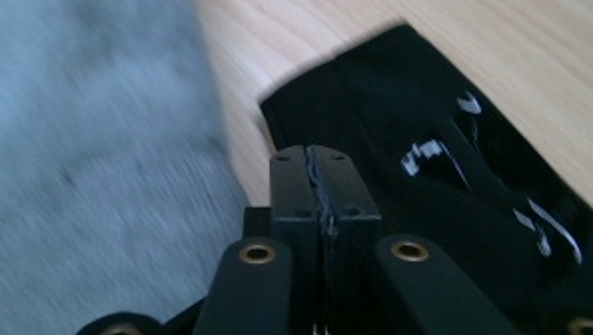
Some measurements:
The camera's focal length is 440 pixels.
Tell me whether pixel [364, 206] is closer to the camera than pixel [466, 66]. yes
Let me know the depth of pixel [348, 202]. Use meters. 0.082 meters
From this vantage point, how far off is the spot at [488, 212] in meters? 0.167 meters
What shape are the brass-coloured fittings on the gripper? They are round, like small rings.
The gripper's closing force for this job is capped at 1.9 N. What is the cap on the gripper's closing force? 1.9 N
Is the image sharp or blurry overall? Somewhat blurry
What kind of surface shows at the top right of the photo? Light wood-grain surface
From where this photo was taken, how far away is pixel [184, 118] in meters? 0.184 meters
